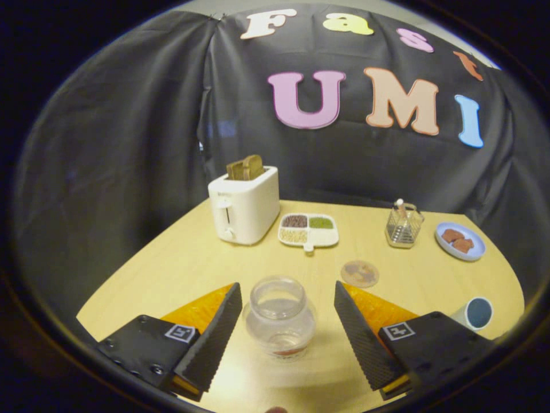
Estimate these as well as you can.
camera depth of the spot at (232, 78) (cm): 60.7
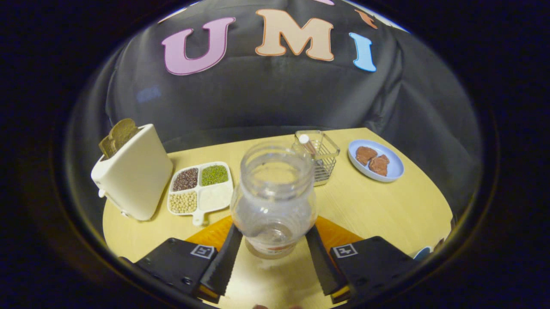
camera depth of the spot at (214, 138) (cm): 52.6
